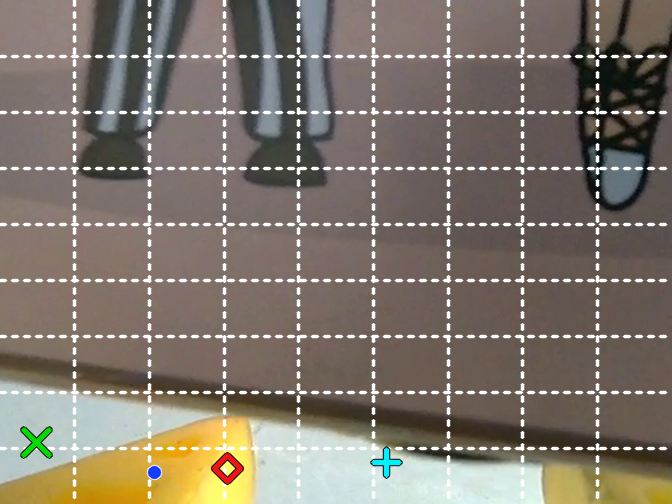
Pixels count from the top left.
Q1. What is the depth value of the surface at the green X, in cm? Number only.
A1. 17.0

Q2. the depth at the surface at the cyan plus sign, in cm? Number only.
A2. 14.0

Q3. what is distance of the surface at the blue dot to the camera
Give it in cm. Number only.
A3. 7.7

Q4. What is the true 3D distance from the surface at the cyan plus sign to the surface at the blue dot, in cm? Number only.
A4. 7.4

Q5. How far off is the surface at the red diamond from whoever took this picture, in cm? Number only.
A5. 8.5

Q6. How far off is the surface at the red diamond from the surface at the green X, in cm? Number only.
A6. 10.7

